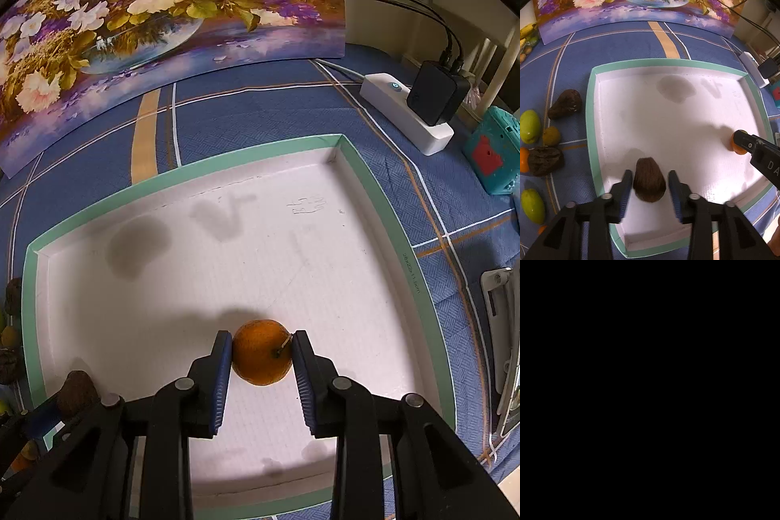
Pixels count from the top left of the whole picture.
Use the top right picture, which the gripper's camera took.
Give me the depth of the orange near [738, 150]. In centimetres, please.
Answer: about 13.1 cm
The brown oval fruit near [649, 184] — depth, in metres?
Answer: about 0.100 m
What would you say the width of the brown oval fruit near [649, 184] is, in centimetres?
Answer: about 2.9 cm
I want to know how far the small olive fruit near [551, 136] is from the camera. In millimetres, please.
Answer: about 112 mm
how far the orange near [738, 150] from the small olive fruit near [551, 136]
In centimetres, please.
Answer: about 23.5 cm
